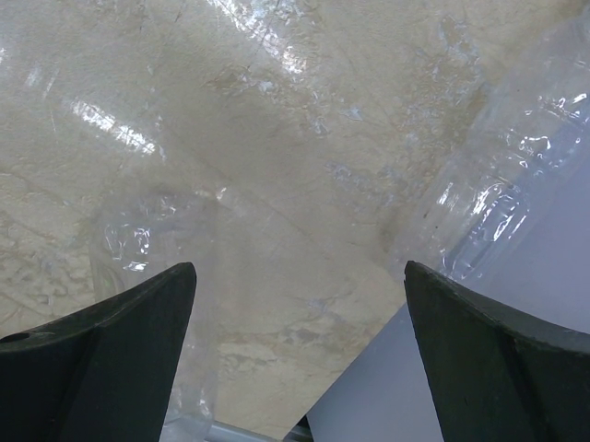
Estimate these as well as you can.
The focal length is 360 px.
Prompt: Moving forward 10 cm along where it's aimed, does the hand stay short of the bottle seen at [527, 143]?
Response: no

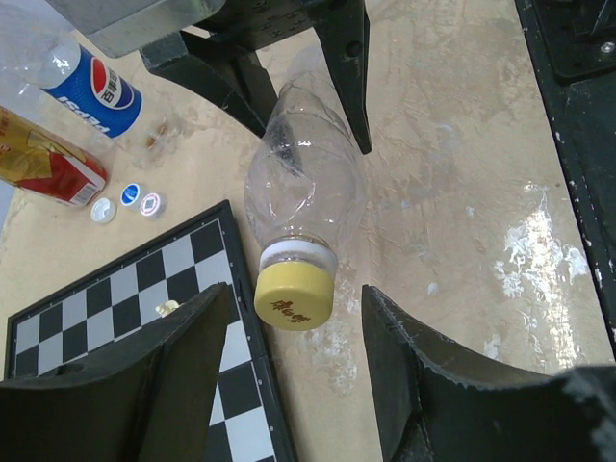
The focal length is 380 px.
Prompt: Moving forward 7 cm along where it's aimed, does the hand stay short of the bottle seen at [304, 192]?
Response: no

